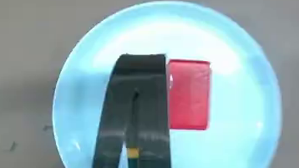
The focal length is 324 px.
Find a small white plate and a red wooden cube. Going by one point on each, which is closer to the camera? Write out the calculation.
Small white plate: pixel (236, 143), depth ≈ 28.7 cm
Red wooden cube: pixel (189, 94), depth ≈ 23.5 cm
Depths: 23.5 < 28.7
Closer to the camera: red wooden cube
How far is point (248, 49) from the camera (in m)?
0.273
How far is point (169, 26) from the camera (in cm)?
27.2
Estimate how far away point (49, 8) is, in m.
0.271
